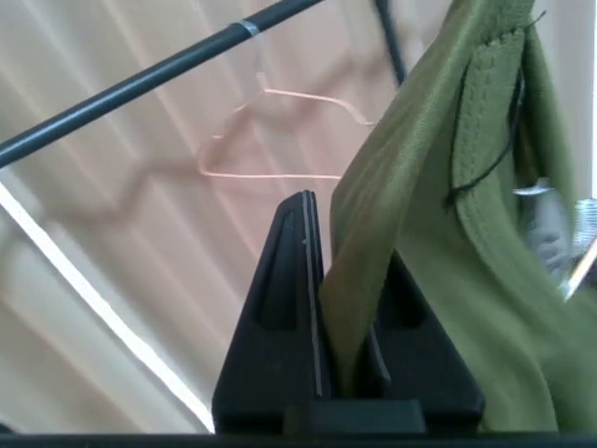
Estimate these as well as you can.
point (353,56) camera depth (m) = 0.76
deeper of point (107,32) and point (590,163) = point (590,163)
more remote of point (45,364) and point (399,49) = point (45,364)
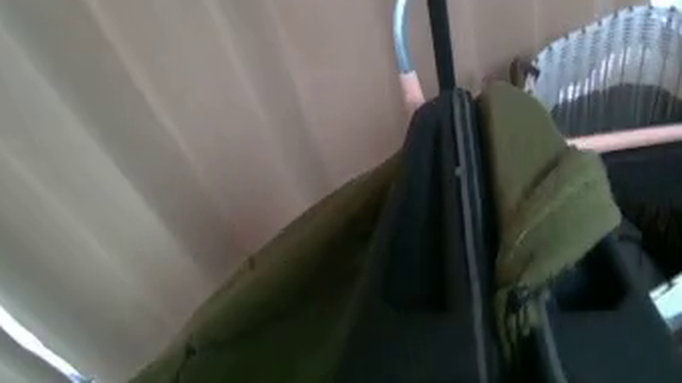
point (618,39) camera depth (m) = 1.00
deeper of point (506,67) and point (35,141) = point (506,67)
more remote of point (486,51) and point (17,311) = point (486,51)
